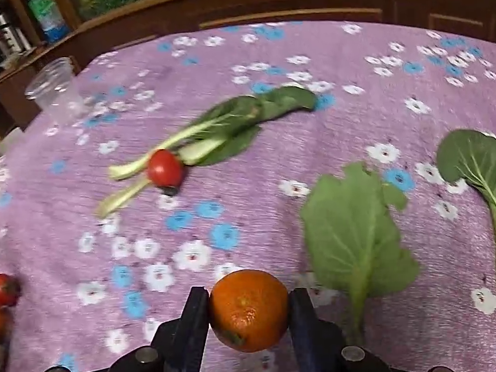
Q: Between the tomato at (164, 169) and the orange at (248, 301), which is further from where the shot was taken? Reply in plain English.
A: It's the tomato.
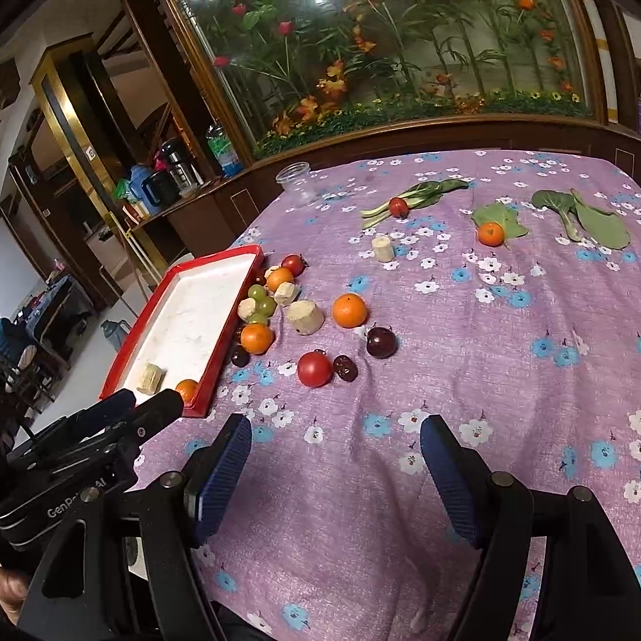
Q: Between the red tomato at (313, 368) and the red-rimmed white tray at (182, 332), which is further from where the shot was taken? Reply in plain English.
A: It's the red-rimmed white tray.
